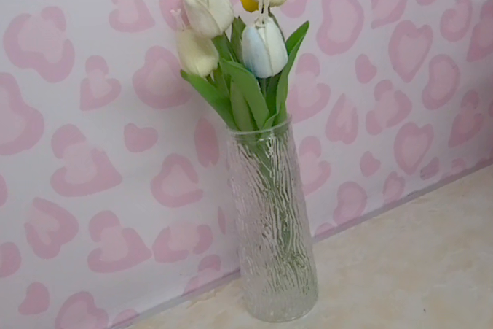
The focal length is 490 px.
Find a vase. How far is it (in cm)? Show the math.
Pixel: (262, 159)
Endpoints: (259, 130), (284, 321)
Size in the image = √((284 - 259)² + (321 - 130)²) = 193 px
True size ≈ 19.5 cm
Distance from the camera = focal length · true size / size in the image = 490 · 19.5 / 193 = 49.5 cm
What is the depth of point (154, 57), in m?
0.51
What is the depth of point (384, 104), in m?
0.66
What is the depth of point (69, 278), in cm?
54.7
